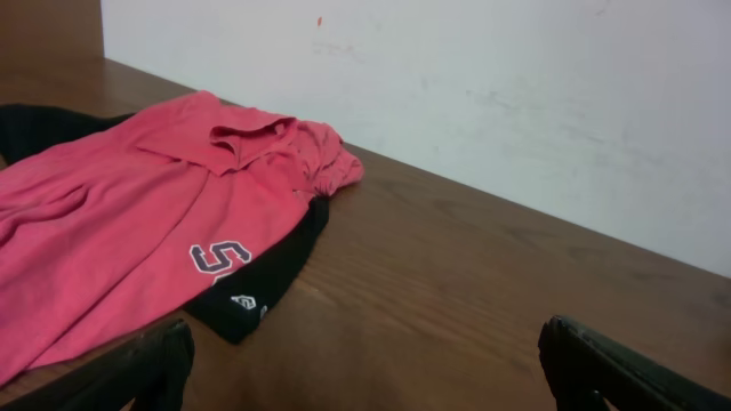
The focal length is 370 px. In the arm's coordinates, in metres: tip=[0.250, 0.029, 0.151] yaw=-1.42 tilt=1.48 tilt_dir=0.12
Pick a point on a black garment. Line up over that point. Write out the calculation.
Black garment: at (232, 304)
Going straight down, the gripper lands: below the picture
Error right in the picture ≈ -0.057 m
Error up in the picture ≈ 0.136 m
Picture right, in the arm's axes = (cos(yaw), sin(yaw)) = (cos(-1.42), sin(-1.42)) = (0.150, -0.989)
Picture up, in the arm's axes = (-sin(yaw), cos(yaw)) = (0.989, 0.150)
Move = error right · picture right + error up · picture up = -0.057 · (0.150, -0.989) + 0.136 · (0.989, 0.150) = (0.126, 0.077) m
Goal = tip + move = (0.250, 0.029) + (0.126, 0.077) = (0.376, 0.106) m
Length of the move = √(0.126² + 0.077²) = 0.148 m
Lined up before moving (within 0.02 m)? 0.148 ≥ 0.02, so no
